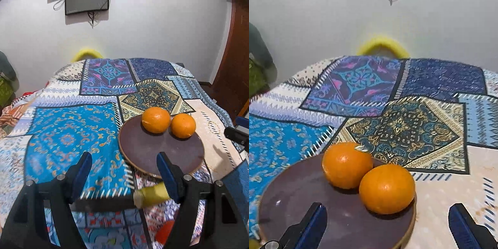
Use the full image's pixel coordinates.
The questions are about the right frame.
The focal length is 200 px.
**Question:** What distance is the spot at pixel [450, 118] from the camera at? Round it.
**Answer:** Maybe 36 centimeters.

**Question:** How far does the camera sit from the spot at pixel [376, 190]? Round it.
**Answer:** 20 centimeters, roughly.

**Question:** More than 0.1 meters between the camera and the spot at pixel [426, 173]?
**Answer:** Yes

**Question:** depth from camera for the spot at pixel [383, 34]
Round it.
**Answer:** Approximately 117 centimeters.

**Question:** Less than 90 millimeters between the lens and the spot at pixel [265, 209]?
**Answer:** No

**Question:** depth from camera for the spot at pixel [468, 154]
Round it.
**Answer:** It's about 29 centimeters away.

